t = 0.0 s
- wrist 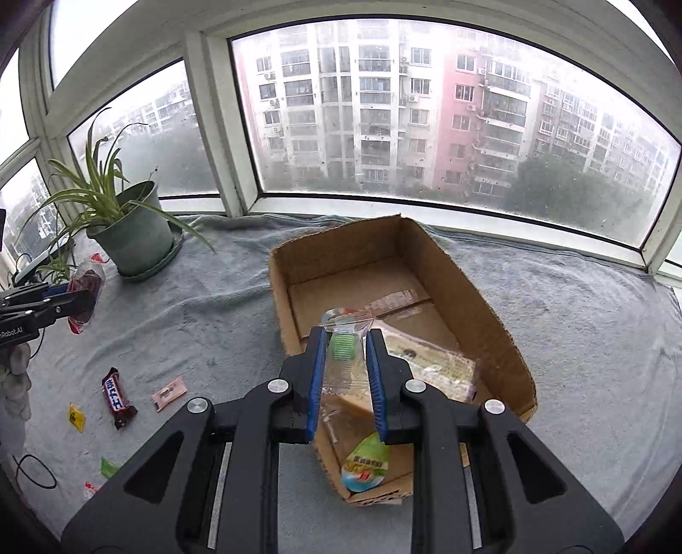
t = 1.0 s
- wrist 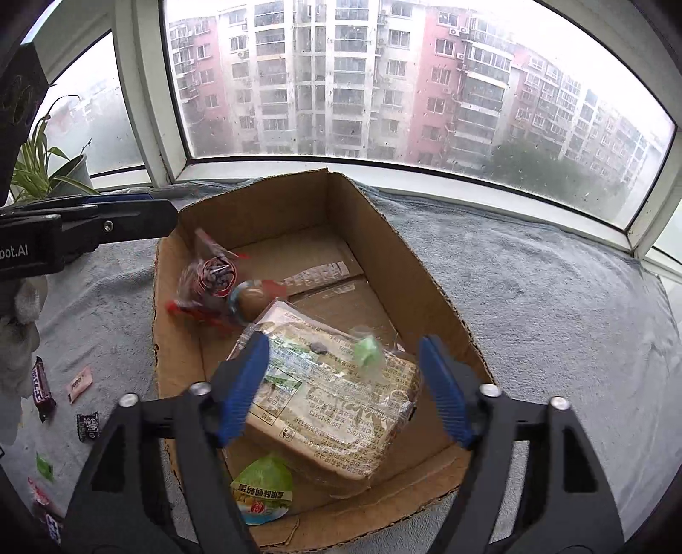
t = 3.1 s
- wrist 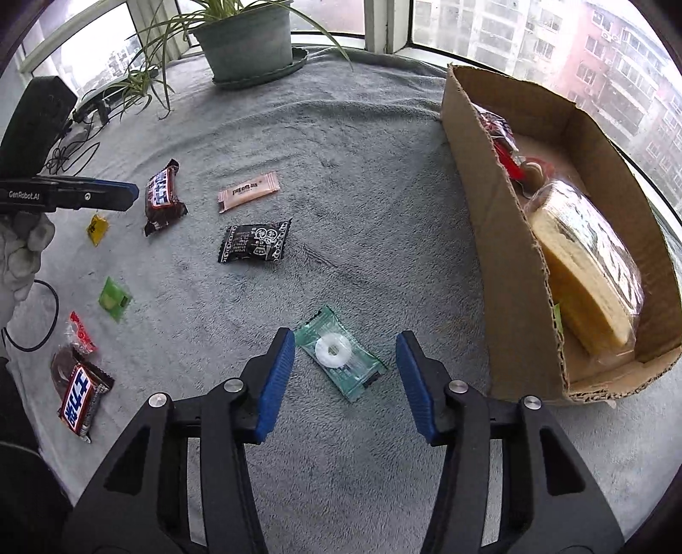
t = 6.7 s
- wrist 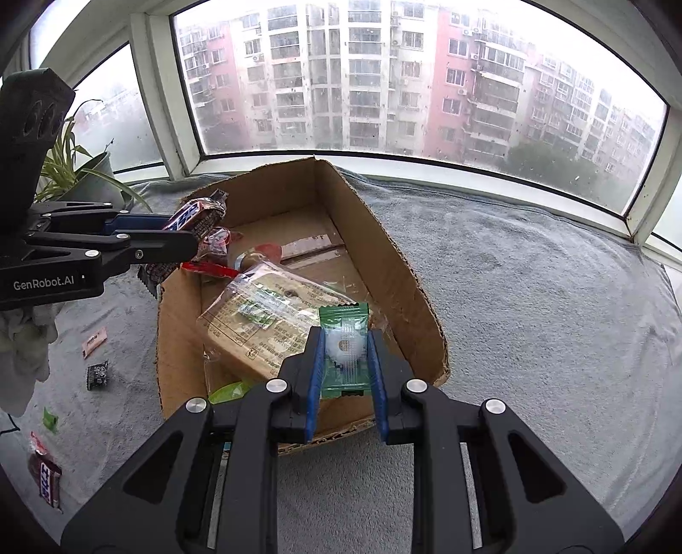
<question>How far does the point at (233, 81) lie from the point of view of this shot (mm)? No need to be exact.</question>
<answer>286</answer>
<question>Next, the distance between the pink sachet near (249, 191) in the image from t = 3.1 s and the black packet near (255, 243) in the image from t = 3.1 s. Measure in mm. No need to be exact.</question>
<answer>50</answer>
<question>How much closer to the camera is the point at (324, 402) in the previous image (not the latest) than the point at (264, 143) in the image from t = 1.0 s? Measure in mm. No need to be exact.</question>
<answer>199</answer>
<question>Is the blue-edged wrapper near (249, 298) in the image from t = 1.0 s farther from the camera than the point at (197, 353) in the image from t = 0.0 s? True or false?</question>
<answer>False.</answer>
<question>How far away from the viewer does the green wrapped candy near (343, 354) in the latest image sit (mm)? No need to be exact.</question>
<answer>116</answer>
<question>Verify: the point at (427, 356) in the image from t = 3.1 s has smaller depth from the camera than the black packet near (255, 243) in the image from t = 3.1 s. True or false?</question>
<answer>True.</answer>
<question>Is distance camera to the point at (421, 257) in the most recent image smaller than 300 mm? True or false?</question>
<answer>True.</answer>
